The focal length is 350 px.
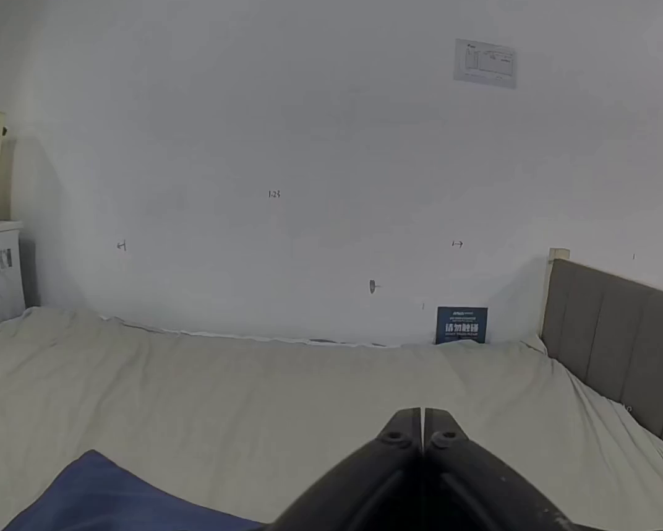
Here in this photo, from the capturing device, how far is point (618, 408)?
51.1cm

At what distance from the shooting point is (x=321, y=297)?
1179mm

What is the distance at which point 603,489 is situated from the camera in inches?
13.97

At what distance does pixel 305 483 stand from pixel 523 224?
1014 mm

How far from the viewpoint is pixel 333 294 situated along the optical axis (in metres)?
1.17

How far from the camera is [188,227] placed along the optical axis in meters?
1.21

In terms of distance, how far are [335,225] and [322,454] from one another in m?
0.73

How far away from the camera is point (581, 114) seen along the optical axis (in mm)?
955

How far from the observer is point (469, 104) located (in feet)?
3.34

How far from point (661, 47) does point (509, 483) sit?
1813mm

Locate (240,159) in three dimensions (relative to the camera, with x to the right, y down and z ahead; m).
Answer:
(-0.318, -0.347, 1.150)

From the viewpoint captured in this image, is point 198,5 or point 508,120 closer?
point 508,120

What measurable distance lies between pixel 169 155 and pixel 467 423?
4.096 feet

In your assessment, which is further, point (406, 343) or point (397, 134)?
point (406, 343)

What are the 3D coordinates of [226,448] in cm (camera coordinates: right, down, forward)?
(-20.6, 32.1, 57.6)

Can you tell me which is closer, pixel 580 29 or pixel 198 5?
pixel 580 29

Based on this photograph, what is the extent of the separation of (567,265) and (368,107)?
2.640 feet

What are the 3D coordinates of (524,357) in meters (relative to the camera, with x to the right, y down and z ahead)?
(0.554, 0.280, 0.901)

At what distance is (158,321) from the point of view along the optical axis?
128.0cm

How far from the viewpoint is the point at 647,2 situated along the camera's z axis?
0.79 m

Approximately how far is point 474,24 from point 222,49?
89.6 cm
